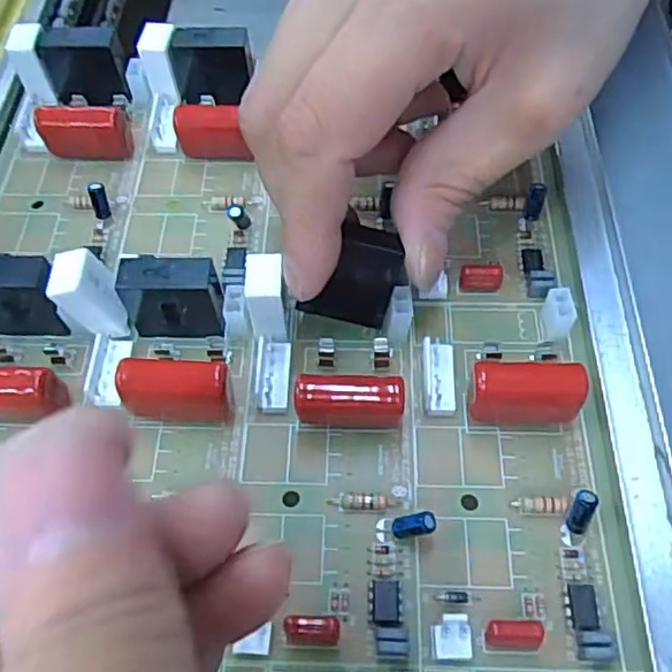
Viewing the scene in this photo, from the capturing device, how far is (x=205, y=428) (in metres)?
0.18

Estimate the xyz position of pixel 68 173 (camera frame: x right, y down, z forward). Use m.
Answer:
(-0.089, -0.054, 0.230)

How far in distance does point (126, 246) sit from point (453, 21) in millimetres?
124

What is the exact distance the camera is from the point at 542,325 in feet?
0.64

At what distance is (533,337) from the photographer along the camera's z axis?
0.630 ft

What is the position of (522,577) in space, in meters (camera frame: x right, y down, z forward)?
(0.043, 0.056, 0.160)

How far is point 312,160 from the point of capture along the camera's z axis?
146 mm

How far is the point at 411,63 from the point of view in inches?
5.40

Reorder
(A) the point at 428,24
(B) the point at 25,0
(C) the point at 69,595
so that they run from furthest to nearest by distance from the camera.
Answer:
(B) the point at 25,0, (A) the point at 428,24, (C) the point at 69,595

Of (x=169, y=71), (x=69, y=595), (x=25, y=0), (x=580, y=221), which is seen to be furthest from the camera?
(x=25, y=0)

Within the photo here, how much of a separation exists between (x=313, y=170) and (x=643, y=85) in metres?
0.12

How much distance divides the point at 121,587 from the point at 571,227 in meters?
0.17

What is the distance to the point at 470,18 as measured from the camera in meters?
0.13

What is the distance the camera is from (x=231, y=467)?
6.93 inches

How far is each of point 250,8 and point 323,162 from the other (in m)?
0.35

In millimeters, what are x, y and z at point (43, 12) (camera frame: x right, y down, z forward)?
(-118, -131, 278)

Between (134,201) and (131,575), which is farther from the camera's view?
(134,201)

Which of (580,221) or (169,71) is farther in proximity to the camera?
(169,71)

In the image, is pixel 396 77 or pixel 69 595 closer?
pixel 69 595

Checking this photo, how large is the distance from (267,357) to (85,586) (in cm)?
11.1

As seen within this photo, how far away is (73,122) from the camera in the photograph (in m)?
0.22

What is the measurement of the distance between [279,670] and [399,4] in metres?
0.14

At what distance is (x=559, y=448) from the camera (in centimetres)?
17.6
